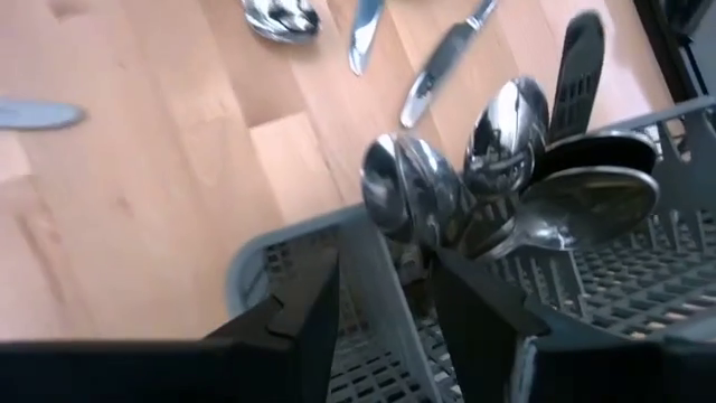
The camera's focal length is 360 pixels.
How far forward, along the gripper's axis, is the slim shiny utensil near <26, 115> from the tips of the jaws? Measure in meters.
about 0.147 meters

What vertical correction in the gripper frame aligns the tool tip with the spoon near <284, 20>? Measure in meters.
0.084 meters up

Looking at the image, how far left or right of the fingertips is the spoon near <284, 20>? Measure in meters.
0.062 meters left

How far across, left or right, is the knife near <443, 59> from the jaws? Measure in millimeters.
61 millimeters right

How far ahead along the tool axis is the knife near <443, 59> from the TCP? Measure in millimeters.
about 224 millimeters

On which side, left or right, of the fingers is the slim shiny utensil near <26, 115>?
left

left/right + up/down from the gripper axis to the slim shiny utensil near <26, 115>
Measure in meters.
0.230 meters left, 0.023 meters up

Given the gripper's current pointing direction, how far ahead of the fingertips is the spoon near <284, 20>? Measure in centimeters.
about 18.9 centimeters

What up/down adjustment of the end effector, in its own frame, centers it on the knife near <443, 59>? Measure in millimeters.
58 millimeters up

